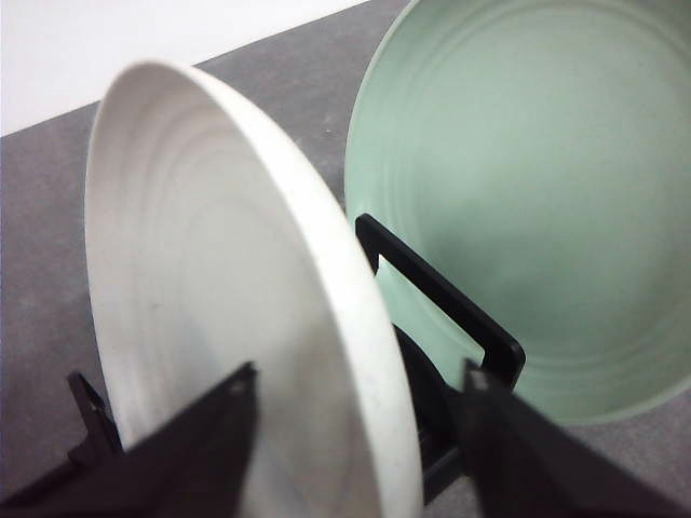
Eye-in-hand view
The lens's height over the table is 10 inches.
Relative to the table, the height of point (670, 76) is 6 inches.
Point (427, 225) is 2 inches above the table.
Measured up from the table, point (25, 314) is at 0 inches.
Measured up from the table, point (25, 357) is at 0 inches.
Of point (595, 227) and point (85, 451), point (85, 451) is lower.
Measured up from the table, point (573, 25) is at 6 inches.
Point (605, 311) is 3 inches above the table.
